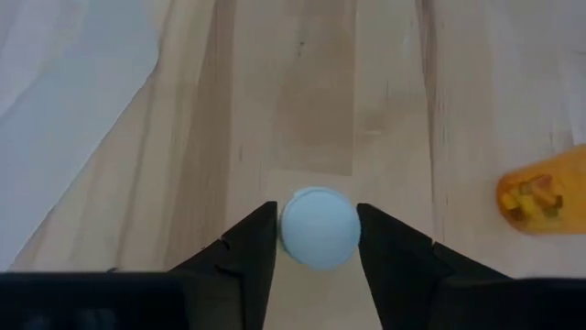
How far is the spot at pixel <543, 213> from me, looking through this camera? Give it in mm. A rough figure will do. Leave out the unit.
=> 141
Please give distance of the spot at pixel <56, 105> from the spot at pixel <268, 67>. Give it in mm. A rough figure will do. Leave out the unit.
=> 112
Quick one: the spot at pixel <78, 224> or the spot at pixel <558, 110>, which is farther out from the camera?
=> spot at pixel <558, 110>
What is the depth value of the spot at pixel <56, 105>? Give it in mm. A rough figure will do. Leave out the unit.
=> 149
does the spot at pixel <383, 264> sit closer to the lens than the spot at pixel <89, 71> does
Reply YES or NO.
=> YES.
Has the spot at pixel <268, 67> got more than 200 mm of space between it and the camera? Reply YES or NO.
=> NO.
